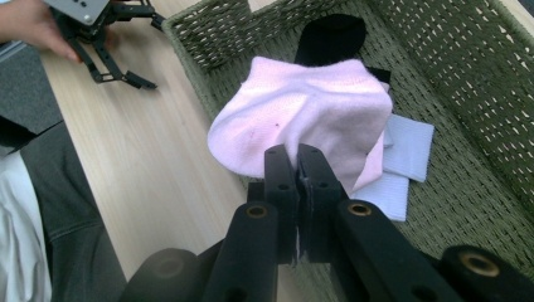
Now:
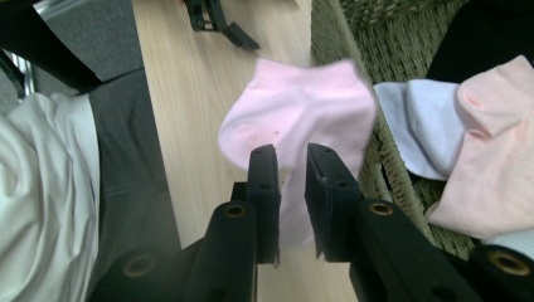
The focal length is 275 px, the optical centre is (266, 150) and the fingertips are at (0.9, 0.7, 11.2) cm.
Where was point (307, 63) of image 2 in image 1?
[195, 94]
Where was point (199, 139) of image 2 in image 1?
[121, 171]
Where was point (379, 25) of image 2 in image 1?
[248, 53]
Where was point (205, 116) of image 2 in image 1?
[123, 150]
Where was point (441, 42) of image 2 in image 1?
[295, 57]
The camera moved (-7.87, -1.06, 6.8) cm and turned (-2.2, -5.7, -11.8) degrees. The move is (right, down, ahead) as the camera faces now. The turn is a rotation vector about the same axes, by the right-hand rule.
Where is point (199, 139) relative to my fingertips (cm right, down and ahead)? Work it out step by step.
Same point in image 1: (121, 171)
Lens distortion: small
Without the rotation = (121, 171) rotated by (2.2, 5.7, 11.8) degrees = (154, 134)
Shift in x = 154 - 199 = -45 px
Pixels from centre = 154 - 266 = -112 px
Depth = (focal length * move right - pixels from centre * move ahead) / shift = (275 * (-7.87) - (-112) * 6.8) / (-45) = (-2164.25 - (-761.6)) / (-45) = -1402.65 / (-45) = 31.2 cm
Right of the camera = (x - centre x) * depth / focal length = (199 - 266) * 31.2 / 275 = -7.6 cm
Down from the camera = (y - centre y) * depth / focal length = (139 - 150) * 31.2 / 275 = -1.2 cm
Offset = (right, down, depth) - fingertips = (-7.6, -1.2, 31.2) - (0.9, 0.7, 11.2) = (-8.5, -1.9, 20.0) cm
Between the fingers? no
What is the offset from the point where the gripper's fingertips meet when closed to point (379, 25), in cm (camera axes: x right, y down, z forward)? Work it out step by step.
Same point in image 1: (248, 53)
Lens distortion: small
Without the rotation = (248, 53) rotated by (2.2, 5.7, 11.8) degrees = (297, 42)
Shift in x = 297 - 379 = -82 px
Pixels from centre = 297 - 266 = 31 px
Depth = (focal length * move right - pixels from centre * move ahead) / shift = (275 * (-7.87) - 31 * 6.8) / (-82) = (-2164.25 - 210.8) / (-82) = -2375.05 / (-82) = 29.0 cm
Right of the camera ~ 12.0 cm
Down from the camera ~ -13.3 cm
Offset = (right, down, depth) - fingertips = (12.0, -13.3, 29.0) - (0.9, 0.7, 11.2) = (11.1, -14.0, 17.8) cm
Between the fingers? no
